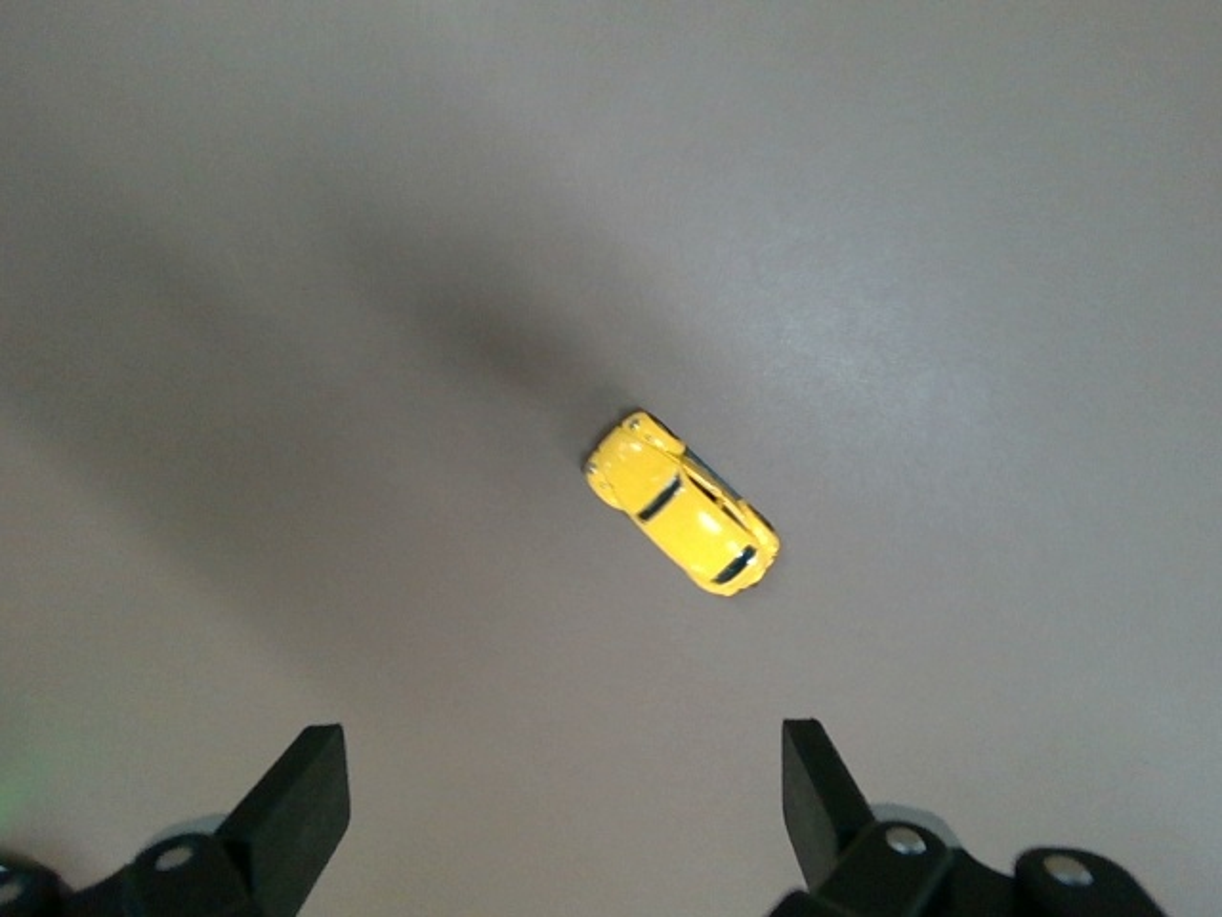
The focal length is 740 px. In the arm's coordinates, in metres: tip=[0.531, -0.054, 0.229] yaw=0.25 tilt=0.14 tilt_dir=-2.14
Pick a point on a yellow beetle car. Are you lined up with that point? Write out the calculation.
Yellow beetle car: at (642, 469)
Where the gripper would land: (632, 497)
Gap right in the image ≈ 0.005 m
Gap up in the image ≈ 0.014 m
Image right, in the arm's axes = (cos(yaw), sin(yaw)) = (cos(0.25), sin(0.25)) = (0.969, 0.247)
Image up, in the arm's axes = (-sin(yaw), cos(yaw)) = (-0.247, 0.969)
Move = gap right × image right + gap up × image up = 0.005 × (0.969, 0.247) + 0.014 × (-0.247, 0.969) = (0.001, 0.015) m
Target = tip + move = (0.531, -0.054) + (0.001, 0.015) = (0.532, -0.039) m
Distance to move = √(0.001² + 0.015²) = 0.015 m
Lined up (within 0.02 m)? 0.015 < 0.02, so yes
